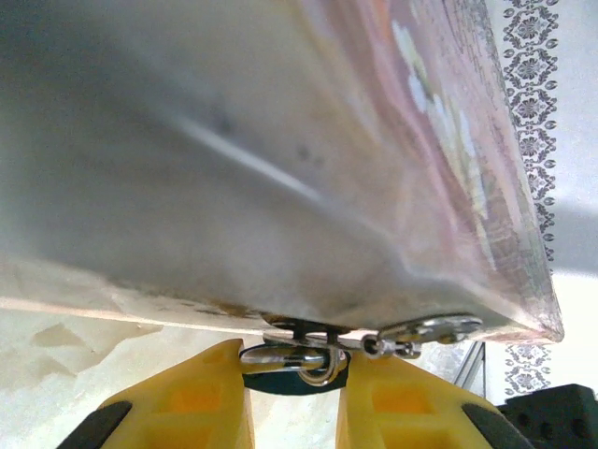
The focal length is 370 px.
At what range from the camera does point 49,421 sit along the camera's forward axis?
12.1 centimetres

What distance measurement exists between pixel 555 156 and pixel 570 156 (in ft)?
0.062

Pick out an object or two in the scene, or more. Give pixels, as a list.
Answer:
- padlock (297,359)
- metal fitting (430,329)

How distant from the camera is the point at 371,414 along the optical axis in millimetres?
61

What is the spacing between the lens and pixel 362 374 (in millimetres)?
74

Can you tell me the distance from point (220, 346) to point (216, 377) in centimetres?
1.3

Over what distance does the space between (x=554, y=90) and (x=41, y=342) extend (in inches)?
27.34

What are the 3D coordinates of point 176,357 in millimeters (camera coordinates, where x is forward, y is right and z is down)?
(159, -51, 57)

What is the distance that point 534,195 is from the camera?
1.952ft

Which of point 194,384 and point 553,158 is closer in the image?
point 194,384

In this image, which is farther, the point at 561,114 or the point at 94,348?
the point at 561,114

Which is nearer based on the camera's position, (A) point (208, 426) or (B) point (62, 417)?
(A) point (208, 426)

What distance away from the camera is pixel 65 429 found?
0.410 ft

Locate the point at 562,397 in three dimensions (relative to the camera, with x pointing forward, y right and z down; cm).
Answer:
(15.6, 11.5, 7.3)

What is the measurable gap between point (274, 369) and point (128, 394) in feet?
0.092

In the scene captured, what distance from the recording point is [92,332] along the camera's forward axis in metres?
0.131

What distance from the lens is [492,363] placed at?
2.257 ft

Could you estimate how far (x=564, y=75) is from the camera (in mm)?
544
